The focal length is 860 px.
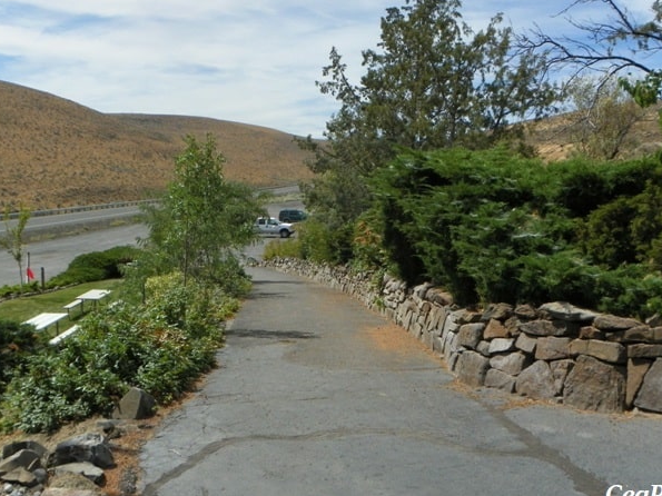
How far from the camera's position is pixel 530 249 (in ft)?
33.0

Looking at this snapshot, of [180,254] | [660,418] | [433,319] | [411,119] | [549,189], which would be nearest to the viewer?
[660,418]

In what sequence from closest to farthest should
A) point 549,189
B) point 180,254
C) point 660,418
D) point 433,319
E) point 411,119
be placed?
point 660,418 → point 549,189 → point 433,319 → point 180,254 → point 411,119

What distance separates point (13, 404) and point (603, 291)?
21.0 feet

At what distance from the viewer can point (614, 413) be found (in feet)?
27.1

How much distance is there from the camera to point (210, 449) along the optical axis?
750 cm

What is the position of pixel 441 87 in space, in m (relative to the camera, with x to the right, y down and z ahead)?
(2.97, -4.33, 23.24)

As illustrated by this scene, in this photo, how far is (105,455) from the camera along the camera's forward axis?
22.7 feet

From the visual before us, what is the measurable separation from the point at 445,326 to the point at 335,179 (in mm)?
15949

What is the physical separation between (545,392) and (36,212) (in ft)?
198

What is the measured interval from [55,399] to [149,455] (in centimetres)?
185

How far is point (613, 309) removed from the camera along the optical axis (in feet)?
28.7

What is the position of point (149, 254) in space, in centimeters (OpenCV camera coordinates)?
(-353, 12, 1666)

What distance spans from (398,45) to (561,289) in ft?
51.6

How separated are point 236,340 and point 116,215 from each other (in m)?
54.4

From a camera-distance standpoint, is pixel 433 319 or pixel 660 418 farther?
pixel 433 319

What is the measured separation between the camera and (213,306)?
17.1 meters

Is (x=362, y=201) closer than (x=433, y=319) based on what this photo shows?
No

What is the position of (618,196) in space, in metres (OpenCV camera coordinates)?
(3.47, -0.63, 10.47)

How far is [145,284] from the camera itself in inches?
676

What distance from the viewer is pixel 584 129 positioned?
14106 mm

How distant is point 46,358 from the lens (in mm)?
9588

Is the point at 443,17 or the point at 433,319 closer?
the point at 433,319
